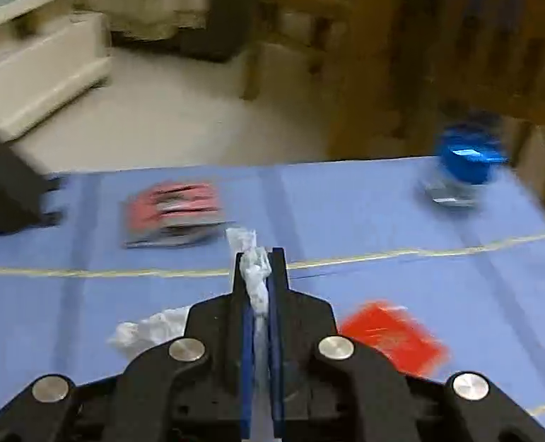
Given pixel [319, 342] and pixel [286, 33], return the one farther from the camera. It's pixel [286, 33].
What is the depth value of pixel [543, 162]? Somewhere near 1.28 m.
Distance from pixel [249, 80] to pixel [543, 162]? approx 1.06 m
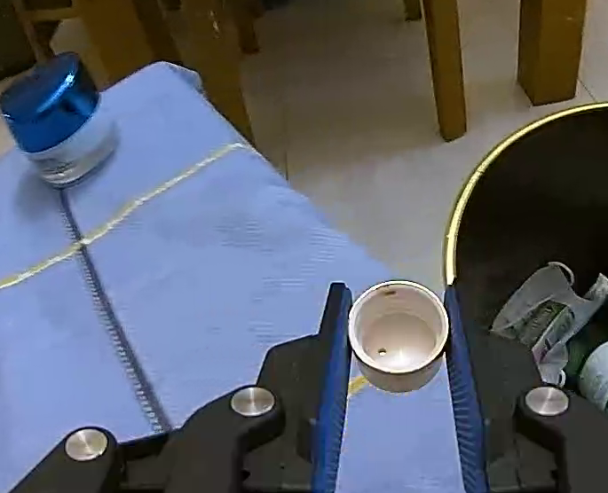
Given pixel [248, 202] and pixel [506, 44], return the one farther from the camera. It's pixel [506, 44].
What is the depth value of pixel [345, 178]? Somewhere near 0.91 m.
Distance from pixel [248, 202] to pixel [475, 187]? approx 0.12 m
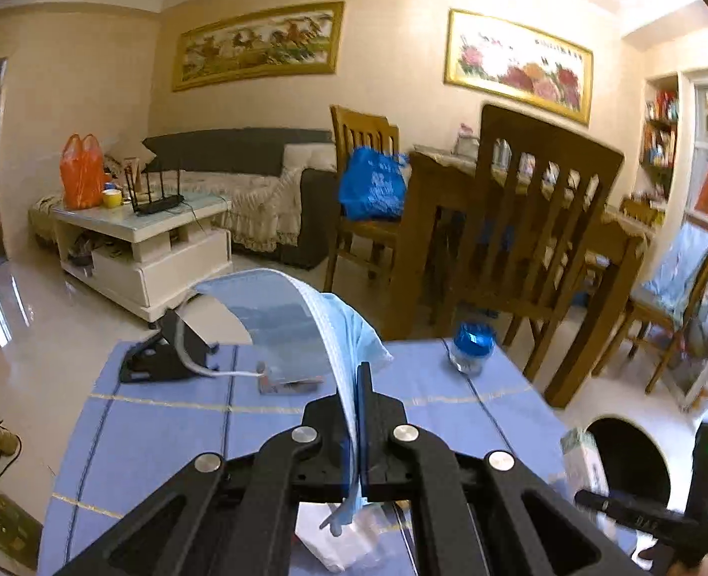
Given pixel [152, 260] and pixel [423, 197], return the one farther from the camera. It's pixel [152, 260].
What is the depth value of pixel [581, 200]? Somewhere near 0.62 m.
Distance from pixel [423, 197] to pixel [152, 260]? approx 1.06 m
